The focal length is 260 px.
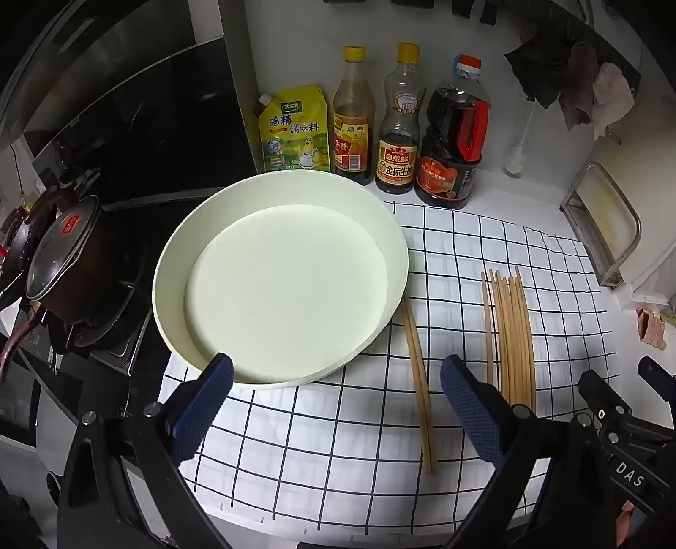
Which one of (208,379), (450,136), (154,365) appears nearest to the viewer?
(208,379)

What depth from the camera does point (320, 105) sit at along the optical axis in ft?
1.19

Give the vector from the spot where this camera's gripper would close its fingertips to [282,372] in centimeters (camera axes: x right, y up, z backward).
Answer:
(-5.5, -5.4, -11.6)

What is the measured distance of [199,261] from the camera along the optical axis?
32.7 cm

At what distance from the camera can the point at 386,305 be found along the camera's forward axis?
27.2 cm

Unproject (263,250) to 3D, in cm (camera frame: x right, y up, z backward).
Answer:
(-9.9, 4.4, -33.3)

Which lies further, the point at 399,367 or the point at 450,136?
the point at 450,136

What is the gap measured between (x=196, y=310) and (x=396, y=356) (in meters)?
0.24

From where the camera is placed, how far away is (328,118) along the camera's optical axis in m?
0.38

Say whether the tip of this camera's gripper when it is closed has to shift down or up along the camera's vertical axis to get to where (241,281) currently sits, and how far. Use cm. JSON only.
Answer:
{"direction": "up", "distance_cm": 3.7}

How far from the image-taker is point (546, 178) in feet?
1.27

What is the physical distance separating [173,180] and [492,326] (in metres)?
0.62

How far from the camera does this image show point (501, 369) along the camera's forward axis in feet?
0.84

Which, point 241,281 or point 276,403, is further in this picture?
point 241,281

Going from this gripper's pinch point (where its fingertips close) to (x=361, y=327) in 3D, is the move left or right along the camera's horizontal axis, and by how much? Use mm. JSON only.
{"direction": "right", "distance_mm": 25}

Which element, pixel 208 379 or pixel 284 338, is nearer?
pixel 208 379

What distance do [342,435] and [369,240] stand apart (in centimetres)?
23.8

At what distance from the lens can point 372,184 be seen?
1.446 ft

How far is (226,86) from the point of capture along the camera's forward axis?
273 millimetres

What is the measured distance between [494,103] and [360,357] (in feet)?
1.51

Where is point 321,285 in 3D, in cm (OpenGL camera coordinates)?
(-1.8, -0.2, -30.1)

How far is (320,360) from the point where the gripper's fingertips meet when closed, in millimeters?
131

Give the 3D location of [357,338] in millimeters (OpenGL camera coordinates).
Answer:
(20, -56, -265)

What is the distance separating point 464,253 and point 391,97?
0.823ft

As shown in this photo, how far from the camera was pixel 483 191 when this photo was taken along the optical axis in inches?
17.14

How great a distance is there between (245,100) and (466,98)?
330 millimetres

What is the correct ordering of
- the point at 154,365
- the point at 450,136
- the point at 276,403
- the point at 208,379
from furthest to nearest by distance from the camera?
the point at 450,136 > the point at 154,365 > the point at 276,403 > the point at 208,379
